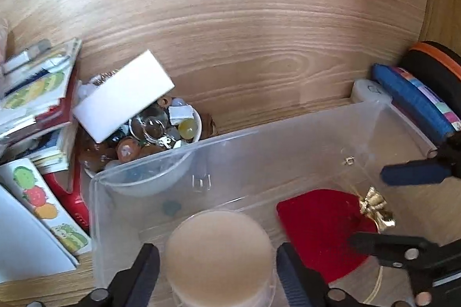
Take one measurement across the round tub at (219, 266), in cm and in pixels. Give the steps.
Actual span ≈ 5.1 cm
Edge pixels: (165, 273), (276, 269)
Span in the image = √((276 − 165)² + (273 − 269)²) = 111 px
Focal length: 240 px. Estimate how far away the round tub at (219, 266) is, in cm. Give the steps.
Distance = focal length × actual span ÷ span in the image = 240 × 5.1 ÷ 111 = 11.0 cm
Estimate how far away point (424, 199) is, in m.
0.196
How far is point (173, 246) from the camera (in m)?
0.113
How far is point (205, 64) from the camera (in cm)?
22.0
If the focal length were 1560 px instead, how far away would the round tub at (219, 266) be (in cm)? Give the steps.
Distance = focal length × actual span ÷ span in the image = 1560 × 5.1 ÷ 111 = 71.7 cm
